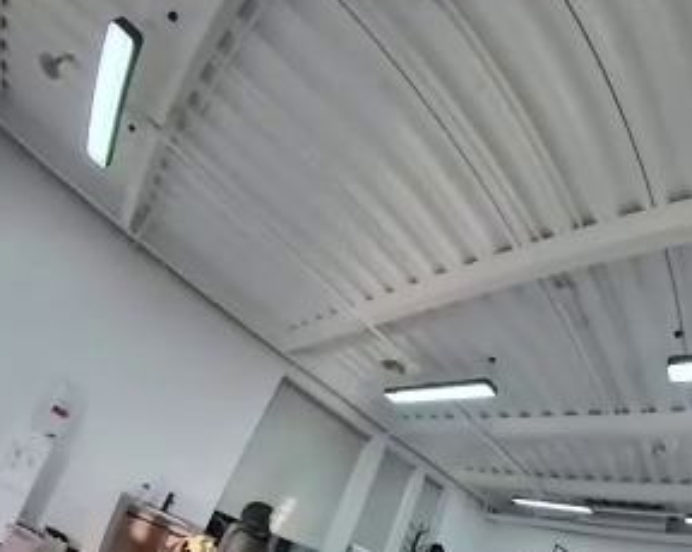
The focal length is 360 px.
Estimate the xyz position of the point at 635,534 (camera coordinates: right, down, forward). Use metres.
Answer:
(3.481, 2.867, 2.748)

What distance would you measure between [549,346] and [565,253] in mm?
1102

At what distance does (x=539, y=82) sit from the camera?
4.896ft

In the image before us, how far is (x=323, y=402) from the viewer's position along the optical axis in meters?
4.367

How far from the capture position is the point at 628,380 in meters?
2.341

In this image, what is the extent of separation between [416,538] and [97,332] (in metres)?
4.415

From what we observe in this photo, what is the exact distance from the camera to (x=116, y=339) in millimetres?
3229

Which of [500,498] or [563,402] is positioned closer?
[563,402]

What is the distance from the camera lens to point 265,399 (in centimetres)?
391.9

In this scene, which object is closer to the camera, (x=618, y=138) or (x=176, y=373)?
(x=618, y=138)

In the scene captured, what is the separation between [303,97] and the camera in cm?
206.5

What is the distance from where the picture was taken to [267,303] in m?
3.881

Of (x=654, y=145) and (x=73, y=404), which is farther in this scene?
(x=73, y=404)

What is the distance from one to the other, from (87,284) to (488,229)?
3472mm

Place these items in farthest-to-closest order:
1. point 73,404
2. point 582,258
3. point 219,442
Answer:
1. point 219,442
2. point 73,404
3. point 582,258

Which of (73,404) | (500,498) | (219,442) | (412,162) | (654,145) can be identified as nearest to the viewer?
(654,145)

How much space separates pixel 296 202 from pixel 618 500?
482.1 centimetres

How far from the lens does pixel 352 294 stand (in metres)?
3.183

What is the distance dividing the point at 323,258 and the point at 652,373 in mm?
2772

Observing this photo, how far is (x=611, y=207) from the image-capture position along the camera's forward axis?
1665 mm

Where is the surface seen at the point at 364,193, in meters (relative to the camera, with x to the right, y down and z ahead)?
(0.107, -0.523, 2.377)

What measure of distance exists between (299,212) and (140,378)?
7.142ft

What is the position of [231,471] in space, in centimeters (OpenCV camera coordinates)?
(-126.1, 196.3, 338.4)
